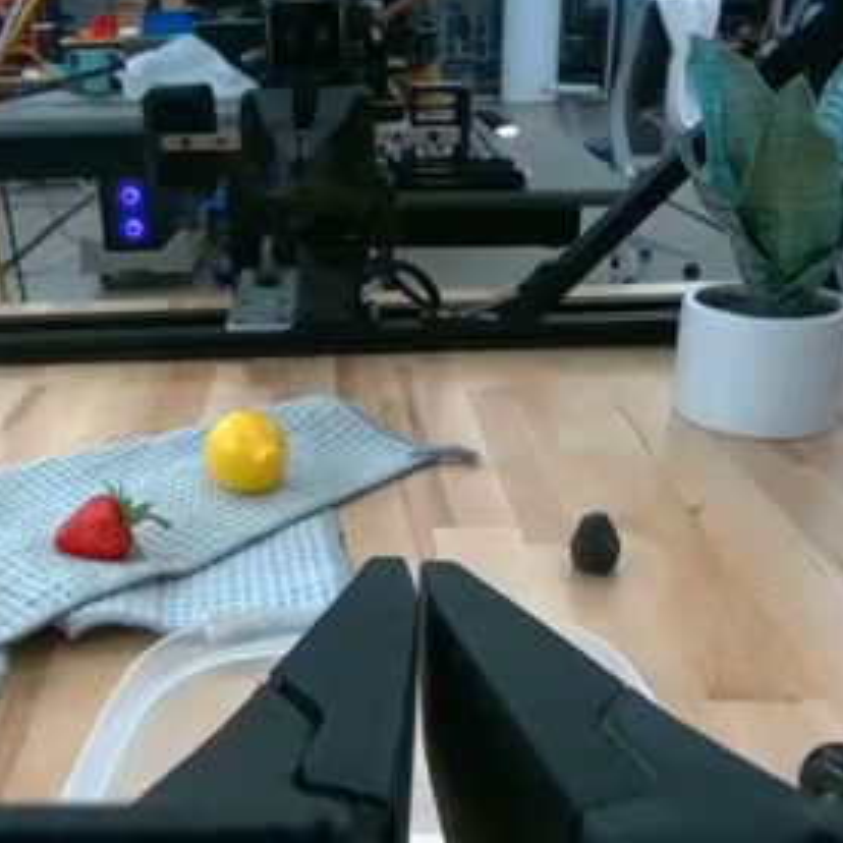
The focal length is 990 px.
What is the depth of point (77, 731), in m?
0.36
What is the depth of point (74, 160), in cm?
111.1
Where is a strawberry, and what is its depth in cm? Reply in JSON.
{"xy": [93, 539], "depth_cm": 46.0}
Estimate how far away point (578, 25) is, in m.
4.22
